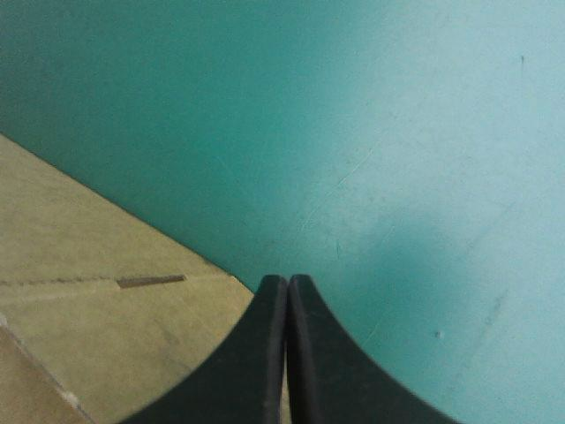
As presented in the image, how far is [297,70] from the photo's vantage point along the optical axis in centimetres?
29.4

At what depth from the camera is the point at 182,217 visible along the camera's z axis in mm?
307

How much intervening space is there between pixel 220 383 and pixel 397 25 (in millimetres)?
262

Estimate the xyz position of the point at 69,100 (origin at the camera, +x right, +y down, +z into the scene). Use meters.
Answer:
(-0.164, -0.071, 0.340)

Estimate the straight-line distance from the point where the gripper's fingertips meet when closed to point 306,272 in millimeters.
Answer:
160

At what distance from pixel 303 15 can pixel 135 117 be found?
5.57 inches

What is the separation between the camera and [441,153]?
0.866 ft

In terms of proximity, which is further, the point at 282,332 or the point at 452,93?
the point at 452,93

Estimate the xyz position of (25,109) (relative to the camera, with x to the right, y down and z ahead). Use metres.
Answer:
(-0.204, -0.066, 0.350)

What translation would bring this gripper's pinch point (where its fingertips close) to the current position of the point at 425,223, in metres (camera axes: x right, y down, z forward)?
(0.085, -0.013, 0.141)

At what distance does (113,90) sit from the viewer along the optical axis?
0.331m

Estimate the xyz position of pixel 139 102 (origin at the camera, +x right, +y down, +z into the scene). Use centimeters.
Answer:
(-10.5, -6.5, 32.4)

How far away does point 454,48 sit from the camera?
0.878ft

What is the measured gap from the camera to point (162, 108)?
0.319m

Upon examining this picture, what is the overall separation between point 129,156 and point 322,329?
268mm

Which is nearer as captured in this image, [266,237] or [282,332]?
[282,332]

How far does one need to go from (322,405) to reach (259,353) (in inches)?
0.75

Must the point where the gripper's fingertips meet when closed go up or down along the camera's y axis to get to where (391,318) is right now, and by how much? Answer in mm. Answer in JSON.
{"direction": "down", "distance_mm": 44}

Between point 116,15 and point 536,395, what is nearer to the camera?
point 536,395

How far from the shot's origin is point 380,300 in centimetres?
26.7

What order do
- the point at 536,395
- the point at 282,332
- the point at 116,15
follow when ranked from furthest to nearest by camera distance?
the point at 116,15 → the point at 536,395 → the point at 282,332

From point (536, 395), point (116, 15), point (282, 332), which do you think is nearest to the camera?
point (282, 332)

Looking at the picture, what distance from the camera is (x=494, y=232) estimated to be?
252 millimetres

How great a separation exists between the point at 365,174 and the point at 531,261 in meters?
0.105

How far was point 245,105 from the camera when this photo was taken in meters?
0.302

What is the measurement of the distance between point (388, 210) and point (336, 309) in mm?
70

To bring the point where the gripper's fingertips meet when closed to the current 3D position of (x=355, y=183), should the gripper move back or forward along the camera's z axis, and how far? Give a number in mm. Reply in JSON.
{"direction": "forward", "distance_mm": 154}
